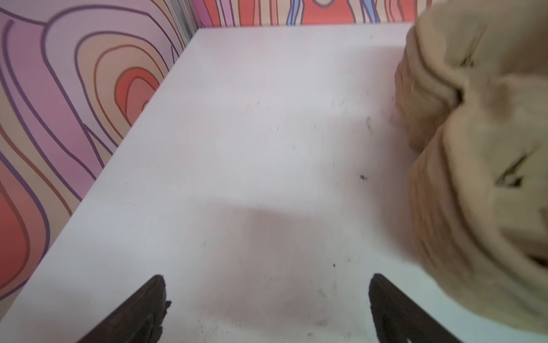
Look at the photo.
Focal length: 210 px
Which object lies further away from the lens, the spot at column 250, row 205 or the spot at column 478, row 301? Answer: spot at column 250, row 205
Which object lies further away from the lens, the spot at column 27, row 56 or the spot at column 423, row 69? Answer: spot at column 27, row 56
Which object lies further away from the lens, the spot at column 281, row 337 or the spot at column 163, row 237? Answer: spot at column 163, row 237
